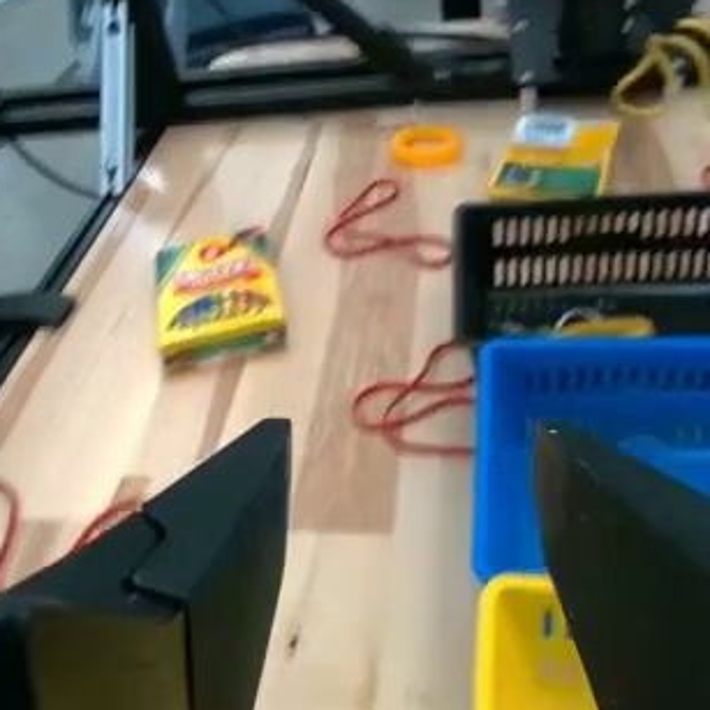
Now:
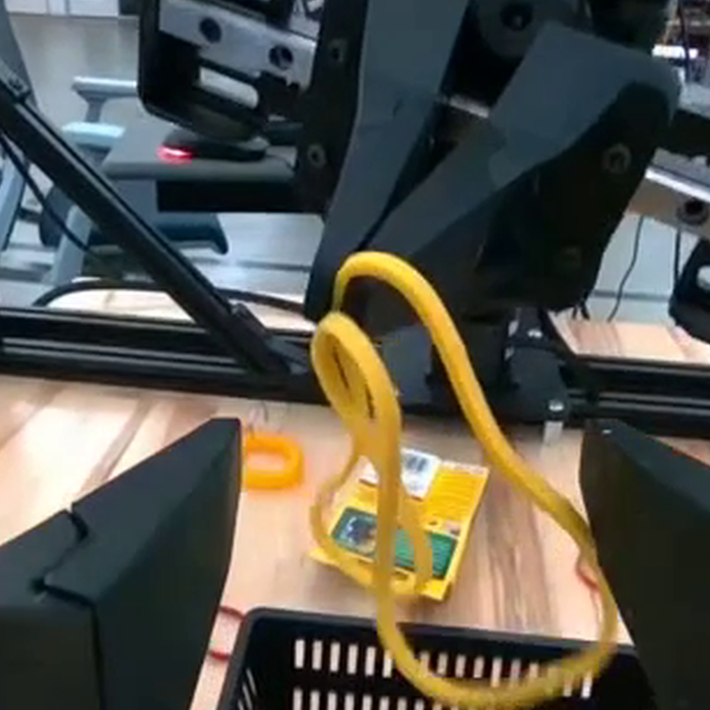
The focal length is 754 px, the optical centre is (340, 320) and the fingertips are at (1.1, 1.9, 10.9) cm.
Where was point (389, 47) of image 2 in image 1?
out of view
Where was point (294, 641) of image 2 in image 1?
[493, 224]
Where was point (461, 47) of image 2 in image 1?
out of view
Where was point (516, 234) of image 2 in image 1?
out of view
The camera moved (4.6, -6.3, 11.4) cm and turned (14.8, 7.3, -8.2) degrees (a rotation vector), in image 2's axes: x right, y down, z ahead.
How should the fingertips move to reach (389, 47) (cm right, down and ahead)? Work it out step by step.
Match in image 1: out of view, so can't triangulate
Depth ≈ 14.8 cm
Right of the camera = (x - centre x) × depth / focal length = (389 - 340) × 14.8 / 754 = 1.0 cm
Down from the camera = (y - centre y) × depth / focal length = (47 - 320) × 14.8 / 754 = -5.4 cm
Offset = (right, down, depth) - fingertips = (1.0, -5.4, 14.8) - (1.1, 1.9, 10.9) = (-0.1, -7.3, 3.9) cm
If I closed now, would that point be between the fingertips? no
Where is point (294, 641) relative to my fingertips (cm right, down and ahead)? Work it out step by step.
Match in image 1: (493, 224)
Lens distortion: small
Corrected for the turn = (493, 224) rotated by (-14.8, -7.3, 8.2) degrees = (393, 435)
Shift in y = 435 - 641 = -206 px
Pixels from centre = 435 - 320 = 115 px
Depth = (focal length × move down - pixels from centre × move ahead) / shift = (754 × (-6.3) - 115 × 11.4) / (-206) = (-4750.2 - 1311) / (-206) = -6061.2 / (-206) = 29.4 cm
Right of the camera = (x - centre x) × depth / focal length = (294 - 340) × 29.4 / 754 = -1.8 cm
Down from the camera = (y - centre y) × depth / focal length = (641 - 320) × 29.4 / 754 = 12.5 cm
Offset = (right, down, depth) - fingertips = (-1.8, 12.5, 29.4) - (1.1, 1.9, 10.9) = (-2.9, 10.6, 18.5) cm
If I closed now, would that point be between the fingertips? no
